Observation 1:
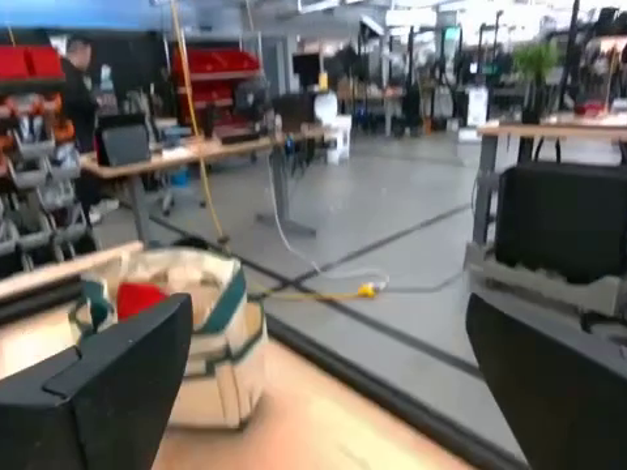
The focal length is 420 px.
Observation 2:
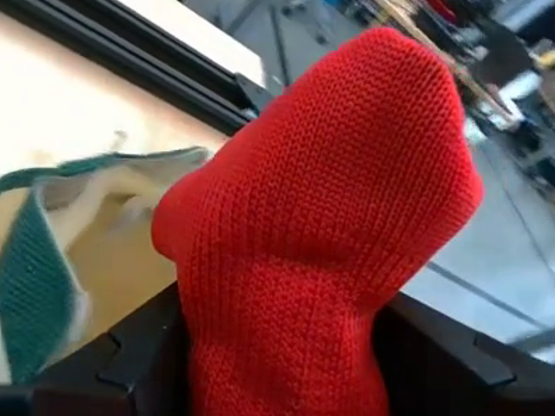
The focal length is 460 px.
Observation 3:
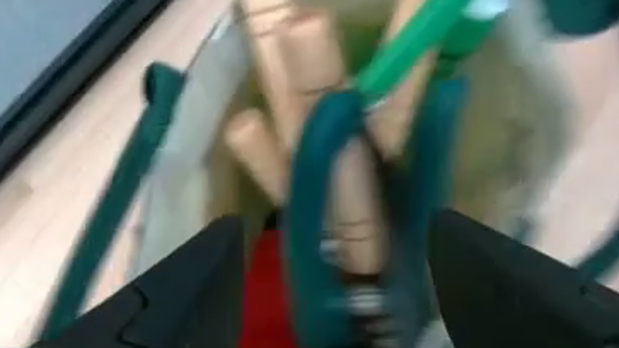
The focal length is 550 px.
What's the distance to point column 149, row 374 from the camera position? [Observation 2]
~6.3 centimeters.
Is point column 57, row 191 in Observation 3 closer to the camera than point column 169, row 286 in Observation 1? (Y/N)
Y.
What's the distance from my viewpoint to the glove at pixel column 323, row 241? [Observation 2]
~7.6 centimeters.
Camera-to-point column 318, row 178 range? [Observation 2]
~7.6 centimeters.
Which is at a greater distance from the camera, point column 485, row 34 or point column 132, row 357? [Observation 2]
Point column 485, row 34.
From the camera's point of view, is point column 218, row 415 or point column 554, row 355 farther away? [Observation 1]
Point column 218, row 415.
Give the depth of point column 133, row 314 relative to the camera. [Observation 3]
~6.6 centimeters.
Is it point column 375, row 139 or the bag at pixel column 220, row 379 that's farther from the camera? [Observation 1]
Point column 375, row 139.
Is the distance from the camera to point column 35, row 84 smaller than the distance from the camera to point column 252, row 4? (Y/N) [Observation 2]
Y.
